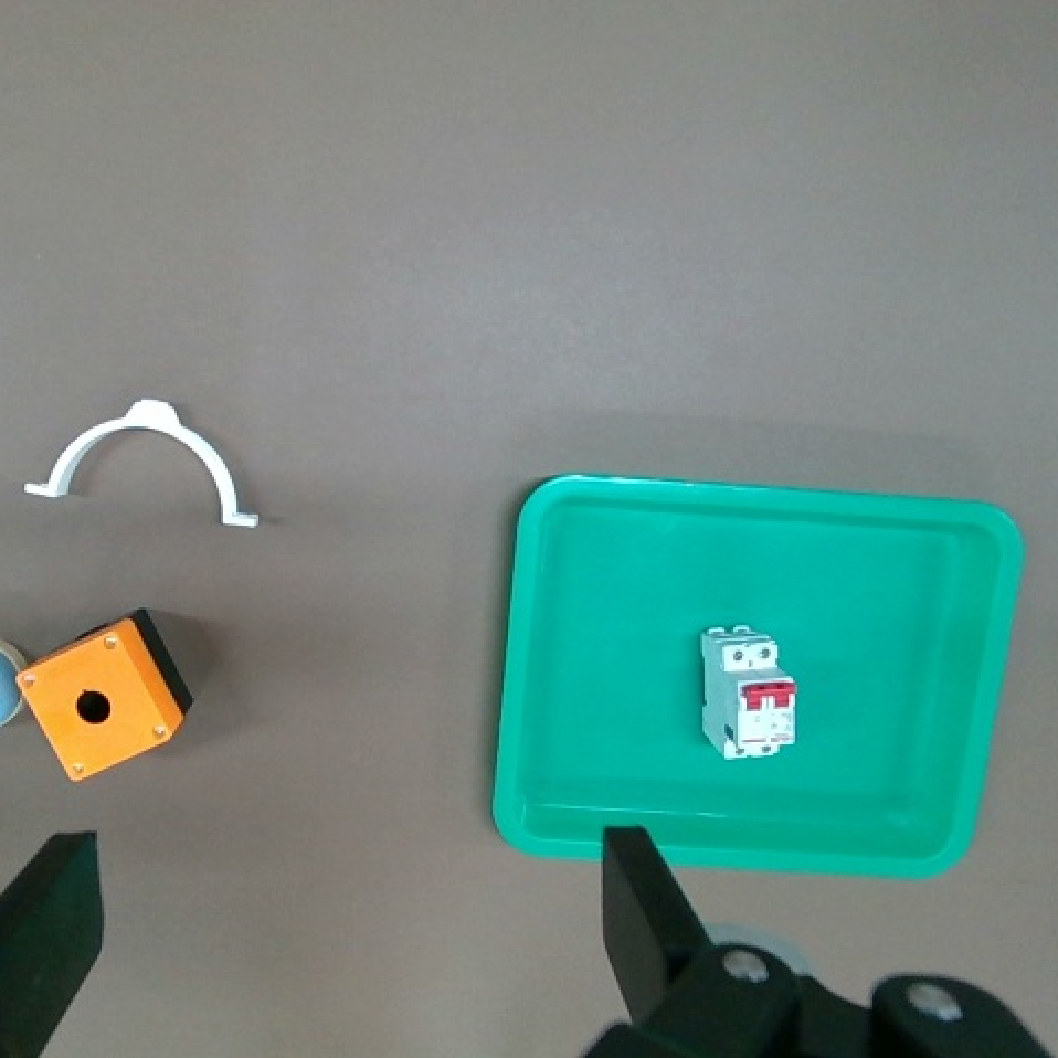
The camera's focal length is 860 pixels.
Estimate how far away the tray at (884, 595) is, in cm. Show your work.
Physical span ≈ 32.7 cm
Edge pixels: (507, 660), (997, 695)
Apparent span = √((997 - 507)² + (695 - 660)²) = 491 px
Distance = focal length × physical span / apparent span = 860 × 32.7 / 491 = 57.3 cm
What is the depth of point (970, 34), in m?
0.529
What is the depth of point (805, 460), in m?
0.570
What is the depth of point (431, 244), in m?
0.549
